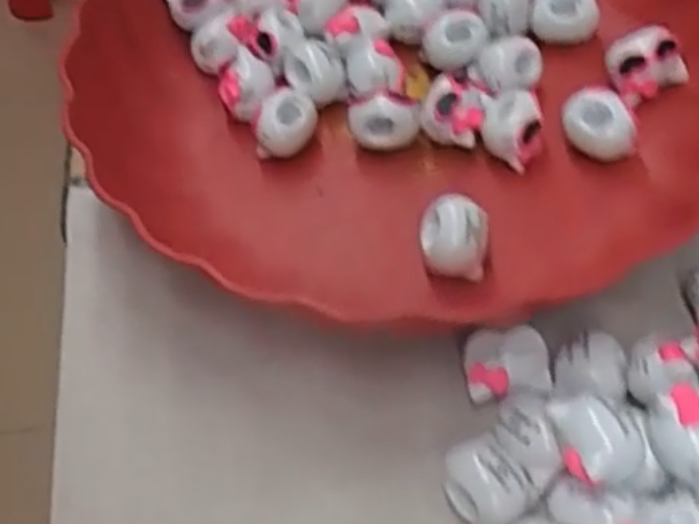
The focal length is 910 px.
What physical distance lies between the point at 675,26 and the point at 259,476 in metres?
0.225

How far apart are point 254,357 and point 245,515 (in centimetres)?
5.3

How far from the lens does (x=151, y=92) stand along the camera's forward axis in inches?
14.28

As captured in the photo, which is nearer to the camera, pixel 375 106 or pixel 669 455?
pixel 669 455

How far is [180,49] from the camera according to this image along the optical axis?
1.242ft

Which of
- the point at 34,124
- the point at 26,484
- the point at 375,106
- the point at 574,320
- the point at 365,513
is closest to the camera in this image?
the point at 365,513

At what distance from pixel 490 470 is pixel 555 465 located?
0.77 inches

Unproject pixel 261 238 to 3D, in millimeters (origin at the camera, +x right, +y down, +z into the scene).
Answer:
(-32, -8, 326)

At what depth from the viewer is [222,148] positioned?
354mm

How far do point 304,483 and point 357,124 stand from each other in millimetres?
131

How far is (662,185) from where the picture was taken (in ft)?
1.029

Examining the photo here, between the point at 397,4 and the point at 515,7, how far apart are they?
46mm

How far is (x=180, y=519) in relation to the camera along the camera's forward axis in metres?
0.278

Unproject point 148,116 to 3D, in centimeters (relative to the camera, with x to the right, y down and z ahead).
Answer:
(-7.9, -5.7, 35.4)

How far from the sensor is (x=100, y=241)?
0.332 m

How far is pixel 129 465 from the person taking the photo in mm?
288

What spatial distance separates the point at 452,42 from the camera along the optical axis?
35.4 centimetres

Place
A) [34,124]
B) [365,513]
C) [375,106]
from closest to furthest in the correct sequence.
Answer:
[365,513]
[375,106]
[34,124]

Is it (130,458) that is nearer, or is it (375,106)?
(130,458)

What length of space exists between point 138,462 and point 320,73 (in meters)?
0.159

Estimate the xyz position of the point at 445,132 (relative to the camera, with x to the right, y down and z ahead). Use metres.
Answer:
(0.035, -0.047, 0.331)

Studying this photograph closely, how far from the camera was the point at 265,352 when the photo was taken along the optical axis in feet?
1.003

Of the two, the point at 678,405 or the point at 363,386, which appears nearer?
the point at 678,405
